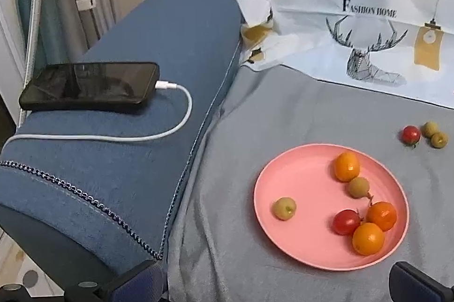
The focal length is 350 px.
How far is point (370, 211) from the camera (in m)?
0.41
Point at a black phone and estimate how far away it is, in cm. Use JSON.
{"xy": [95, 85], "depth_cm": 32.6}
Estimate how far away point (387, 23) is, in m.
0.67
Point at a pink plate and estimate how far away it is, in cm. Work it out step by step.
Pixel: (299, 174)
Edges: (254, 207), (408, 207)
Size in pixels = 408 - 254 = 154 px
True size ≈ 19.5 cm
Depth = focal length × true size / size in pixels = 350 × 19.5 / 154 = 44.3 cm
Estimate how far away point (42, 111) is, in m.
0.31
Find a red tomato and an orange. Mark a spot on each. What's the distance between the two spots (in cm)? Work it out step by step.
Red tomato: pixel (346, 221), depth ≈ 40.4 cm
Orange: pixel (366, 238), depth ≈ 38.4 cm
Difference across the image ≈ 2.7 cm
Depth difference = 40.4 - 38.4 = 2.0 cm
Straight-line distance = √(difference across the image² + depth difference²) = √(2.7² + 2.0²) = 3.4 cm
